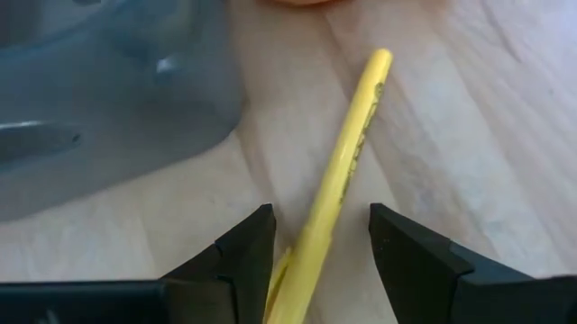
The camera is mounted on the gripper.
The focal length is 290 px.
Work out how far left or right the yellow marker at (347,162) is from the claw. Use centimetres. Right: 1.0 cm.
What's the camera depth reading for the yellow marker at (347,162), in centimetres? 10.2 cm.
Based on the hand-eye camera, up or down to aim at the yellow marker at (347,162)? Up.
